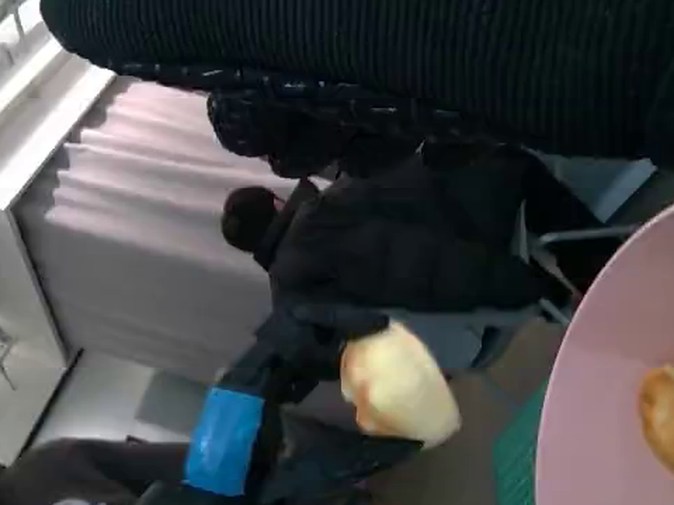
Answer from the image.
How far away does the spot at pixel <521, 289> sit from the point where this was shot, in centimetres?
Roughly 113.6 cm from the viewpoint.
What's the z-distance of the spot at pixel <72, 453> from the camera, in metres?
0.724 m from the camera.
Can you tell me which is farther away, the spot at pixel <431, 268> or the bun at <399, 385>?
The farther one is the spot at pixel <431, 268>.
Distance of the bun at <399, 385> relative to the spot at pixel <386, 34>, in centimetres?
21.6 cm or so.
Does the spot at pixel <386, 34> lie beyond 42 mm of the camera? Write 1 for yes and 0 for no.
1
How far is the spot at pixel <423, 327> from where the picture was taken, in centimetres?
I'd say 118.4 cm.
